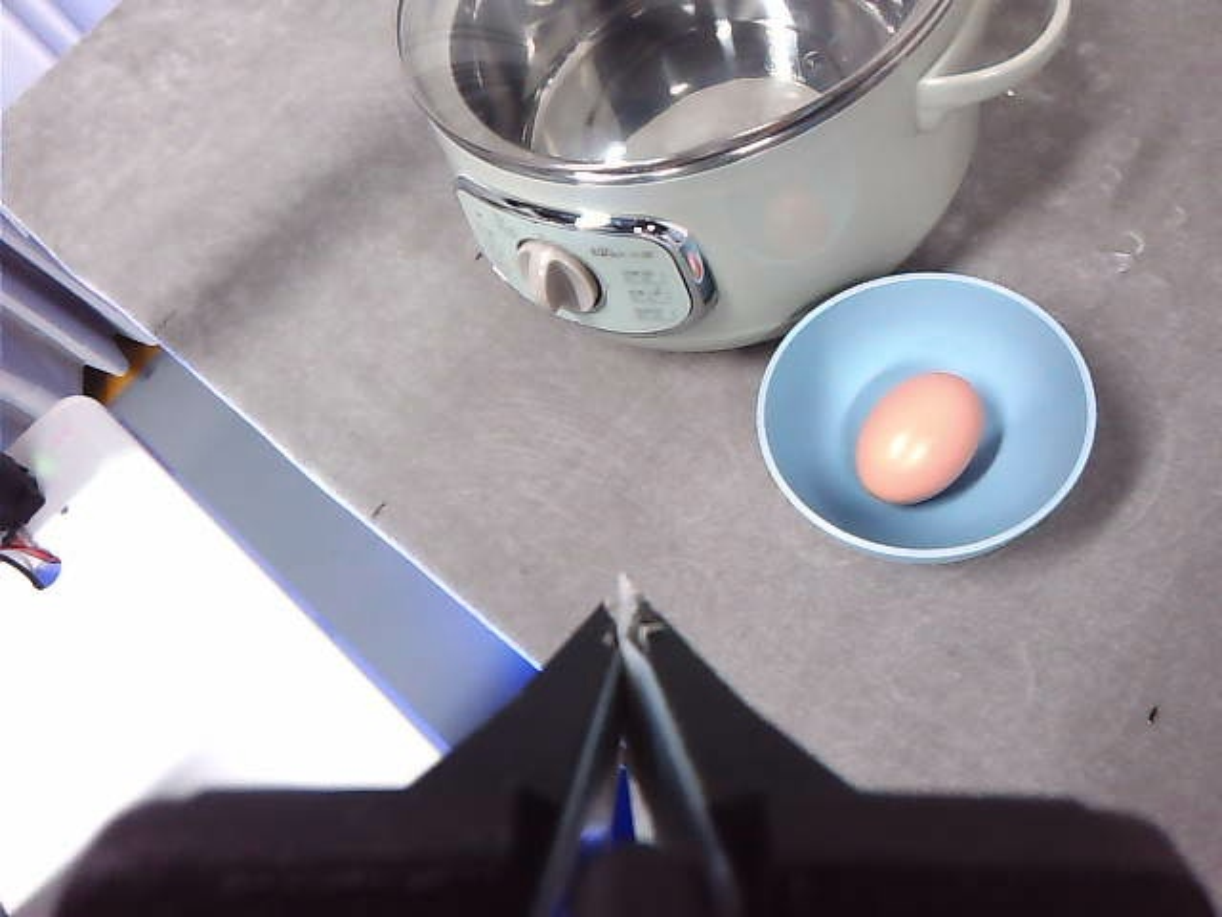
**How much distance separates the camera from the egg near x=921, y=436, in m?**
0.34 m.

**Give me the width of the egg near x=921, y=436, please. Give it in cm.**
6 cm.

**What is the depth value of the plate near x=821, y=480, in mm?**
364 mm.

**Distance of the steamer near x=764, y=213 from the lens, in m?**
0.33 m.

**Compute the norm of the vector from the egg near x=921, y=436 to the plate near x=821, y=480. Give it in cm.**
4 cm.

